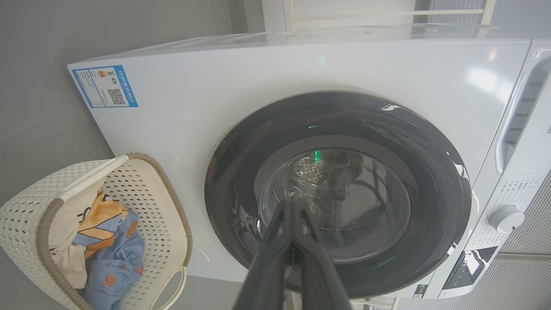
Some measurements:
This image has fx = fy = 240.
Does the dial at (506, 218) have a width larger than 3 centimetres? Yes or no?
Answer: yes
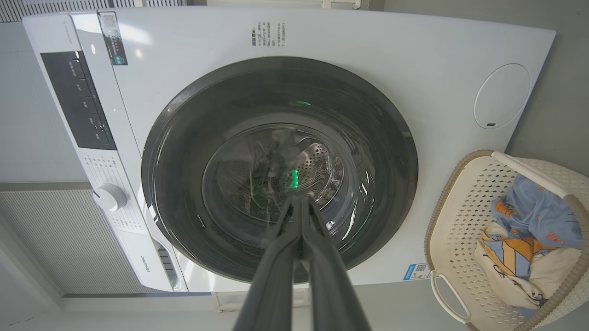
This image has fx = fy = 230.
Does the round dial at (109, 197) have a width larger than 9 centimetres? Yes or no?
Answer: no
